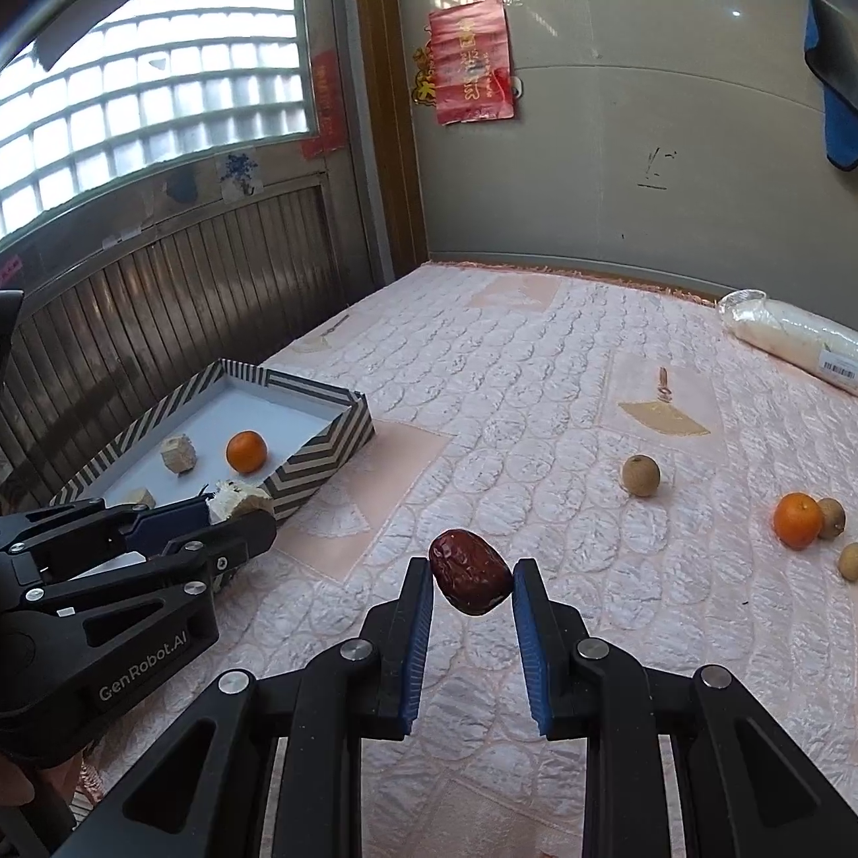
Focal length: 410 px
To widen the gap between the red date at (474, 576) and the orange at (247, 451) by nudging only the orange at (247, 451), which side of the orange at (247, 451) do you touch, left or right, in the camera's view?
Answer:
right
If a robot used the orange at (247, 451)'s position as its estimate of where the red date at (474, 576) is, which way would that estimate be off in the image, left or right?
Answer:
left
